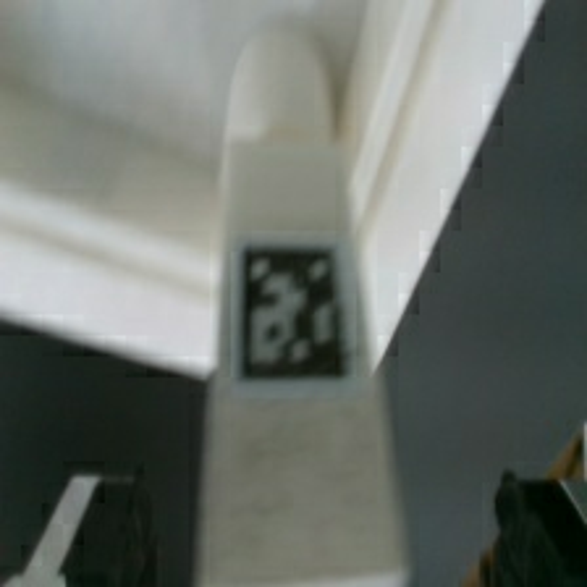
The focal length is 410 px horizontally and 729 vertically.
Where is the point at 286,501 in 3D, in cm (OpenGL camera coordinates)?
(-0.2, -1.9, -6.4)

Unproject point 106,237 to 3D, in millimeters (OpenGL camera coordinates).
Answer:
(-56, 9, -122)

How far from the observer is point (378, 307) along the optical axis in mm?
138

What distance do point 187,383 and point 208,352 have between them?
0.056m

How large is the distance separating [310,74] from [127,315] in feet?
0.244

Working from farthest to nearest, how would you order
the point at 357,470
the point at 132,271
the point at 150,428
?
the point at 150,428, the point at 132,271, the point at 357,470

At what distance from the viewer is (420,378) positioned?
7.97 inches

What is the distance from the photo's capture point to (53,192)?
0.387 ft

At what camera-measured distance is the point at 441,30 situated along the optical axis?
99 millimetres

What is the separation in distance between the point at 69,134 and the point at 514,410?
0.700 ft

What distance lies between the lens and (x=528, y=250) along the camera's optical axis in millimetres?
171

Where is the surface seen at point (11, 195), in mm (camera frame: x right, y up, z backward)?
(-80, 15, -115)

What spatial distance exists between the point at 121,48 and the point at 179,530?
0.585 feet

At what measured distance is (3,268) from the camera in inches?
5.01

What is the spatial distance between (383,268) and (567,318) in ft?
0.368

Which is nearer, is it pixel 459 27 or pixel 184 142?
pixel 459 27

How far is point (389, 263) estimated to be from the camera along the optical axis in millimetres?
130

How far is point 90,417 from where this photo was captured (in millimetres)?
204

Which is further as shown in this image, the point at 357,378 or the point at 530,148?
the point at 530,148

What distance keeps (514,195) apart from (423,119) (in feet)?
0.233

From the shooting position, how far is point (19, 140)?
12.1cm

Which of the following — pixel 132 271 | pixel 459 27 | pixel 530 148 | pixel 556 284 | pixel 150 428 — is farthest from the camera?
pixel 150 428
